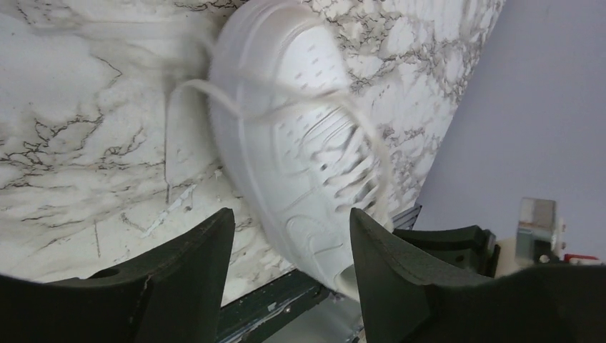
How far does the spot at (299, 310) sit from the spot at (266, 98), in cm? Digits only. 43.4
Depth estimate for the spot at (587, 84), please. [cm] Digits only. 58.8
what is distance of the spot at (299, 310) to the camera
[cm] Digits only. 52.4
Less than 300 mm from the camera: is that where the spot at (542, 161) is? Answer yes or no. No.
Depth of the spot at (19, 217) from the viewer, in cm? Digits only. 16.8
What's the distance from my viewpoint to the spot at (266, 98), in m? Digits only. 0.190
